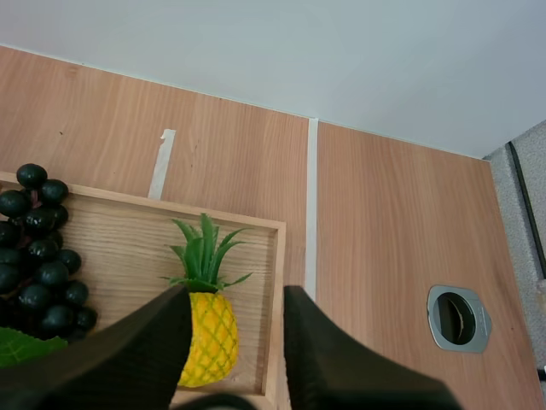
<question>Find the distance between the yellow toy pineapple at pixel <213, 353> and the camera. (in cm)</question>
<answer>22.9</answer>
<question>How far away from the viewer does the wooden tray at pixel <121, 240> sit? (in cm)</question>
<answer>29.4</answer>
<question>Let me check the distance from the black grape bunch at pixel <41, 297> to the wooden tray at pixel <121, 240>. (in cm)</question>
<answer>8.2</answer>
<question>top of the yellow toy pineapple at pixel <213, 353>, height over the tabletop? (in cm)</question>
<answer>7.4</answer>
